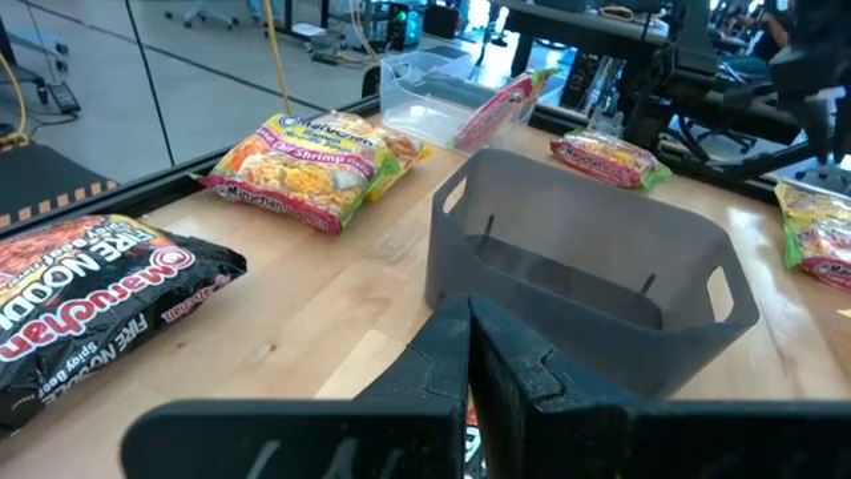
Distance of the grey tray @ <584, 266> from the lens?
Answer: Around 38.1 cm
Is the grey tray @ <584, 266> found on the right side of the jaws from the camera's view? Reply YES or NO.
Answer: YES
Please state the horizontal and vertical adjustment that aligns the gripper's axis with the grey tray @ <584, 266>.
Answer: Right: 12.7 cm, down: 9.3 cm
